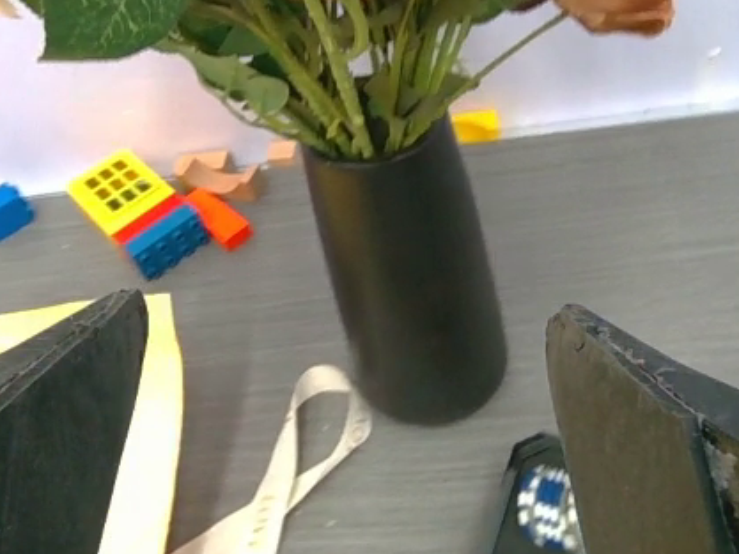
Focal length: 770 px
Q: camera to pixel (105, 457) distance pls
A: Approx. 13.0 cm.
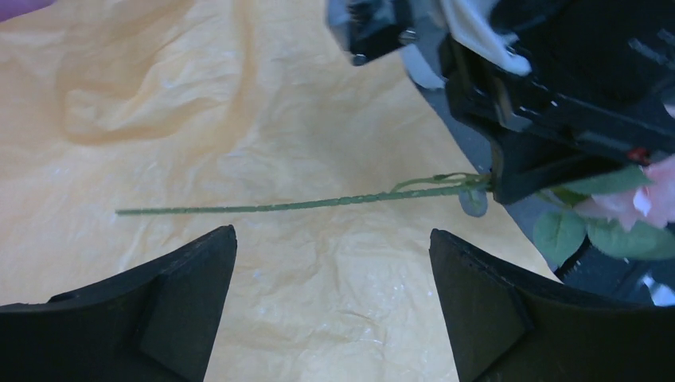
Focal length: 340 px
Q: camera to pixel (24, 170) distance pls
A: Approx. 32.8 cm.
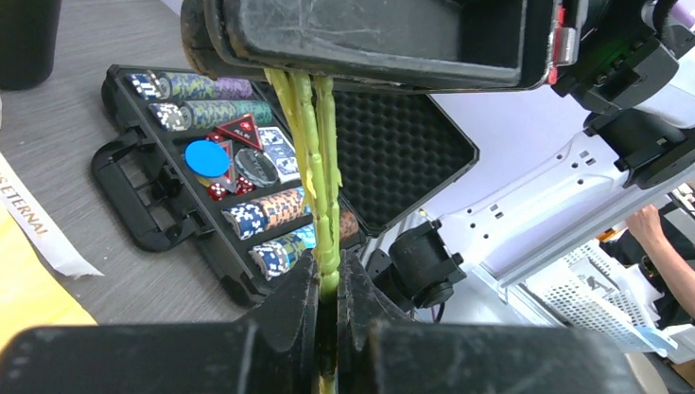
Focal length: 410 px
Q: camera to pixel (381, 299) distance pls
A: Approx. 9.7 cm.
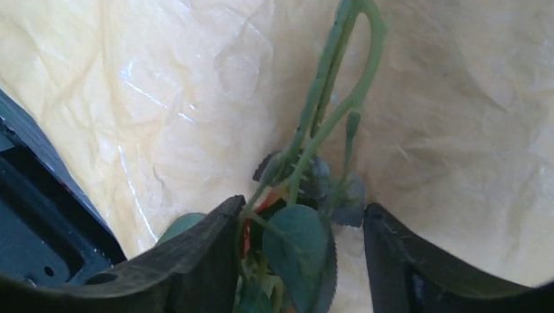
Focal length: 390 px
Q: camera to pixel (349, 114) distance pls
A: Approx. 13.3 cm.
